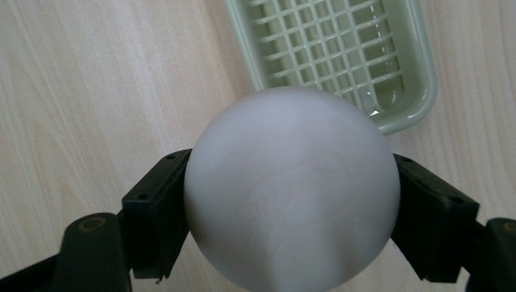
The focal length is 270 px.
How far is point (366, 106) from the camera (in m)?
0.14
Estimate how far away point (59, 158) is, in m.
0.17
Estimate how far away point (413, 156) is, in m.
0.16
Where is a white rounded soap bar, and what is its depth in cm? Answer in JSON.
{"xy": [292, 180], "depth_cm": 6.7}
